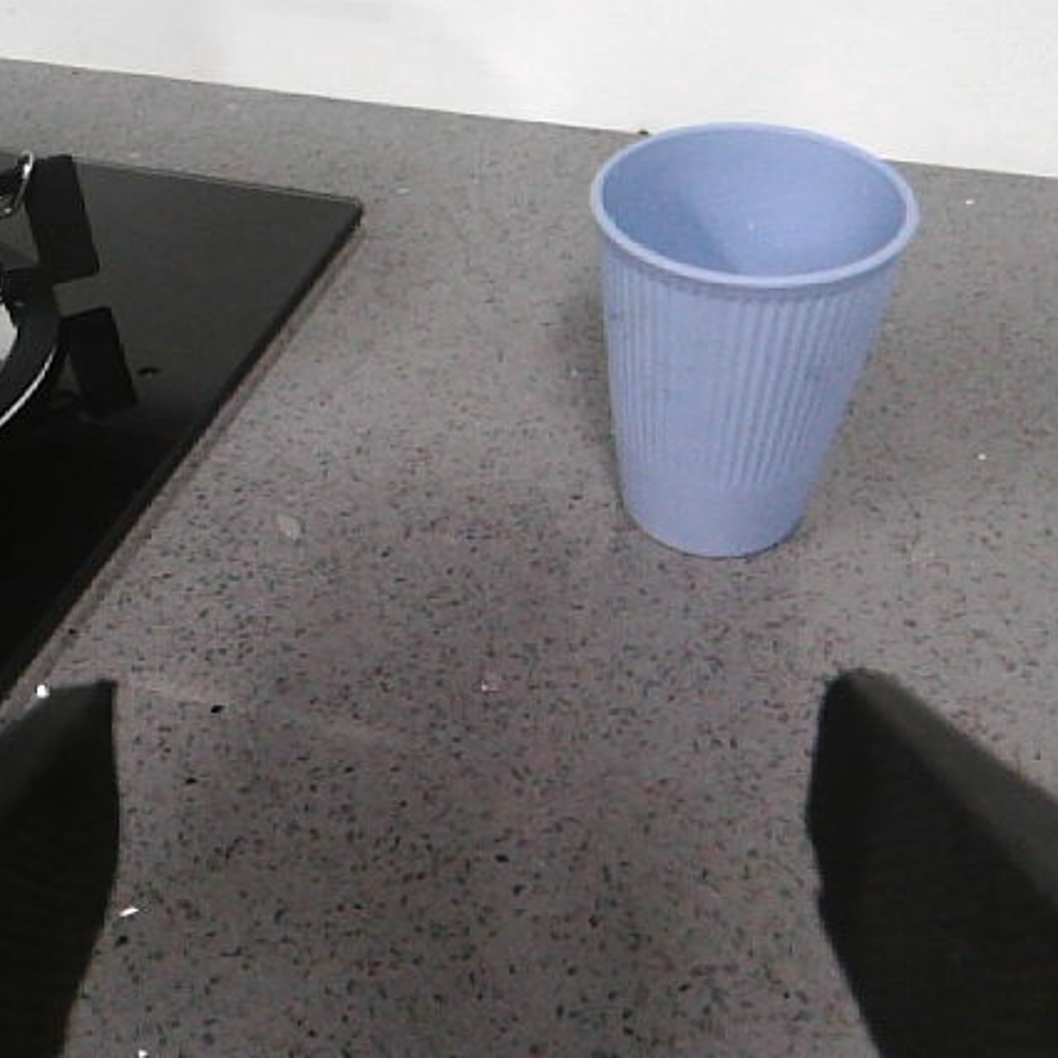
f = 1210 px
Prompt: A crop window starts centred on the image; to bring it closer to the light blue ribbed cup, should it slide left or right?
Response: Right.

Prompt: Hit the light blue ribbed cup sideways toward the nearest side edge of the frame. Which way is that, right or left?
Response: Right.

